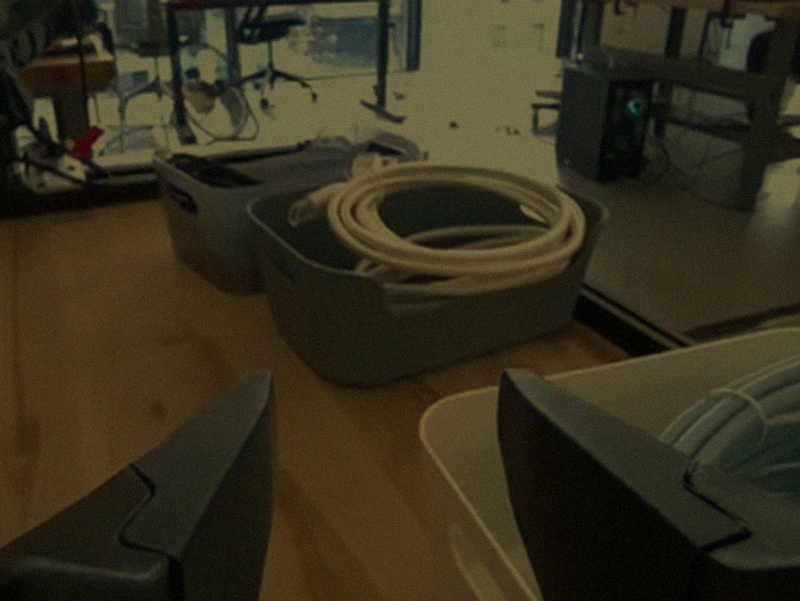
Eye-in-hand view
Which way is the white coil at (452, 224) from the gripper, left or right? right
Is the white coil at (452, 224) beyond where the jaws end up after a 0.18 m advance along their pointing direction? yep
